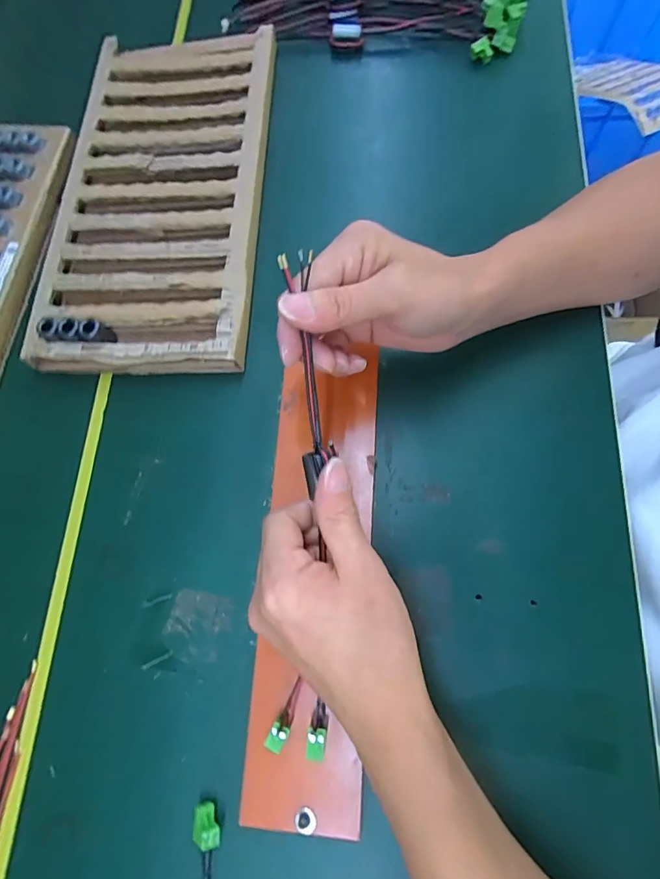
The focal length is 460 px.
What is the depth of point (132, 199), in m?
0.39
